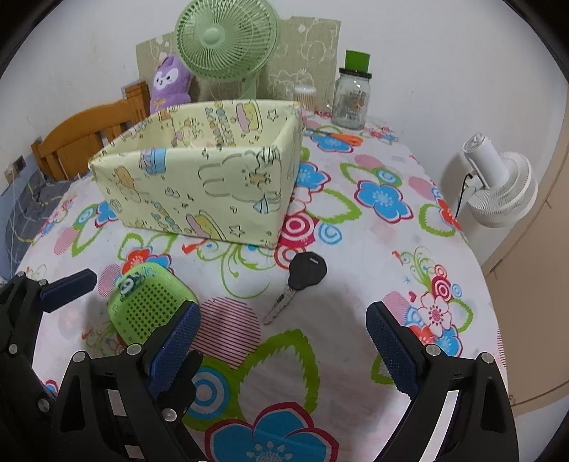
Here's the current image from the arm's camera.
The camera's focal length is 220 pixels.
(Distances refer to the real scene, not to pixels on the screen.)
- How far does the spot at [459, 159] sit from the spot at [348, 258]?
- 72.9 cm
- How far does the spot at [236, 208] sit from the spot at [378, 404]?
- 18.1 cm
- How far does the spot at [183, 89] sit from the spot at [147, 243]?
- 47.6 cm
